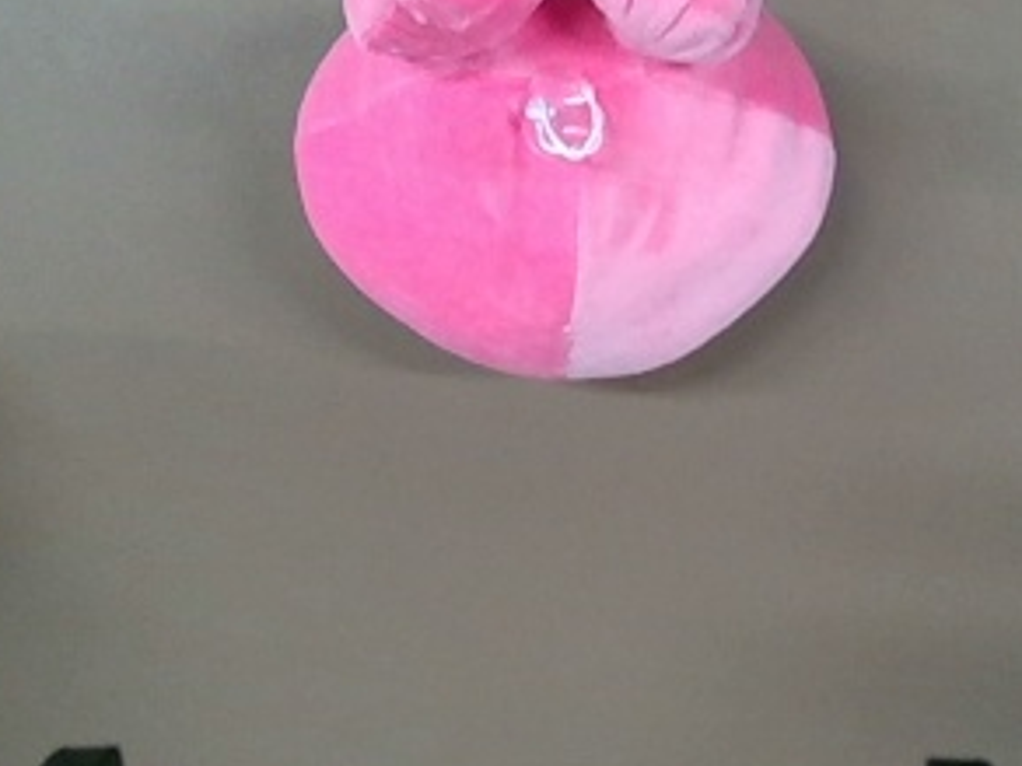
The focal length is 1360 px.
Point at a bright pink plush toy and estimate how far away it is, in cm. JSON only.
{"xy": [568, 155], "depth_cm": 39.0}
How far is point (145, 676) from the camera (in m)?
0.571
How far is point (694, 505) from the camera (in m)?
0.560
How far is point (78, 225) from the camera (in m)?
0.552
